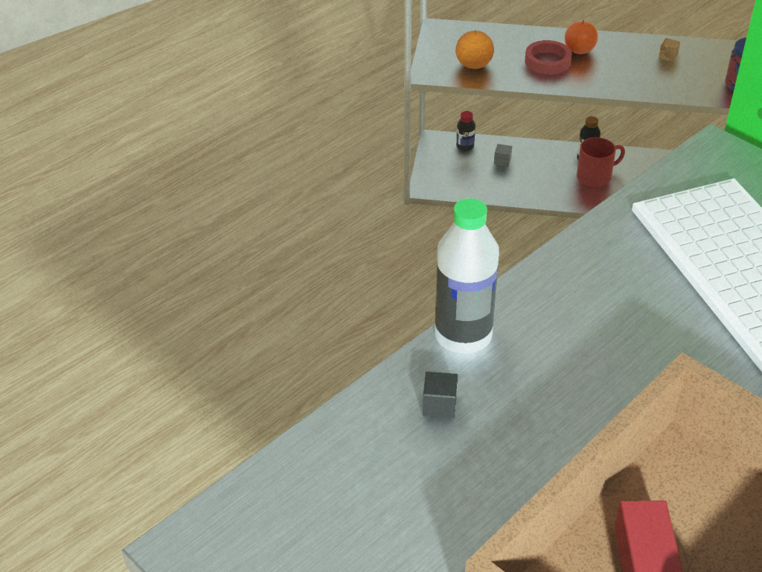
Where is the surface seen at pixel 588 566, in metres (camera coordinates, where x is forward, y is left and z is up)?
(0.966, -0.174, -0.234)

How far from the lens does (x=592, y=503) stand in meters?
1.012

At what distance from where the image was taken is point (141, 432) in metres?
2.240

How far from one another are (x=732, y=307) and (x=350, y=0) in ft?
8.045

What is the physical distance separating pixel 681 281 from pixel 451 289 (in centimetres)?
28.0

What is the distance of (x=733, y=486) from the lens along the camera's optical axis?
1.024 m

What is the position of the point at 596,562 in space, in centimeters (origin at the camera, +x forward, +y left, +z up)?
(96.9, -18.0, -23.1)

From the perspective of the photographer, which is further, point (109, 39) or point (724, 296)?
point (109, 39)

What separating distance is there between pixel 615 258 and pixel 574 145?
5.459 feet

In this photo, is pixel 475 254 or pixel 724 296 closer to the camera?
pixel 475 254

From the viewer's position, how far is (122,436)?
2.234 meters

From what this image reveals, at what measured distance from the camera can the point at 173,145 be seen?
2.909 metres

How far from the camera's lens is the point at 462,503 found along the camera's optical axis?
1.017 m

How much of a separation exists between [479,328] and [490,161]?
173.6cm

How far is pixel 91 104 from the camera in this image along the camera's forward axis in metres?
3.042

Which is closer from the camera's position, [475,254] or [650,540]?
[650,540]

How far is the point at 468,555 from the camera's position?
97.9 cm

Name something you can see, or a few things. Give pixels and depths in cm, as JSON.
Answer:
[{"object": "block", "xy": [440, 394], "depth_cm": 106.9}]
